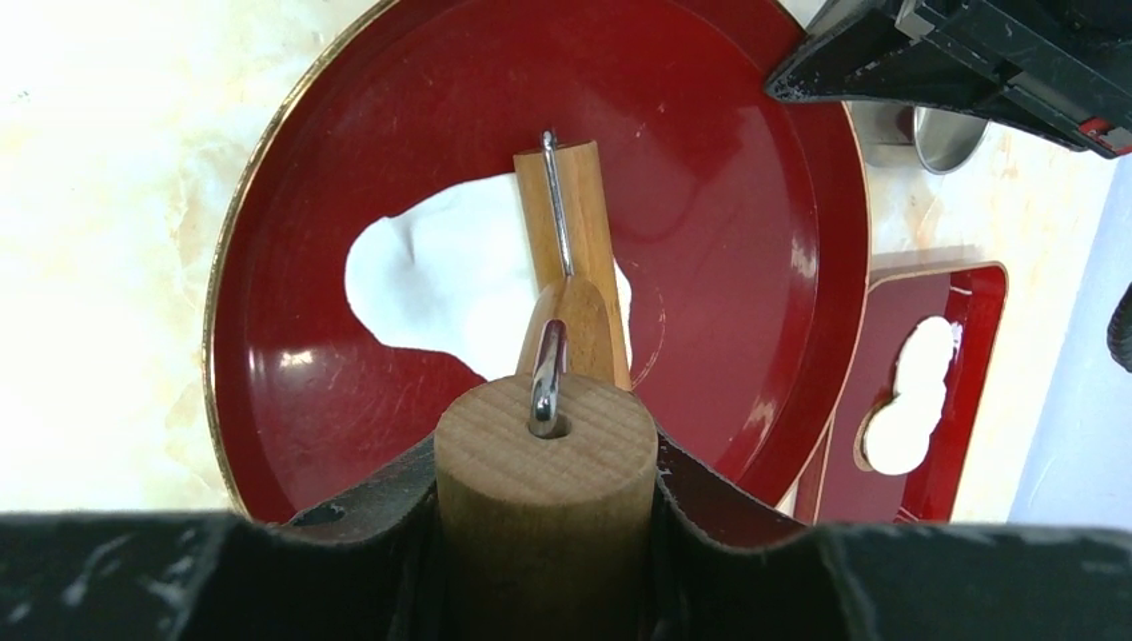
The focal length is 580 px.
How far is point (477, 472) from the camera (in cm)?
7.6
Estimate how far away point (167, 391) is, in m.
0.187
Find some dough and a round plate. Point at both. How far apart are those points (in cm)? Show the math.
Dough: pixel (442, 286), depth ≈ 21.8 cm
Round plate: pixel (434, 92), depth ≈ 20.0 cm
Gap across the image ≈ 6.6 cm
Depth gap = 21.8 − 20.0 = 1.8 cm
Total distance = √(gap across the image² + depth gap²) = √(6.6² + 1.8²) = 6.8 cm
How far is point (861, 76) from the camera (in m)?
0.231
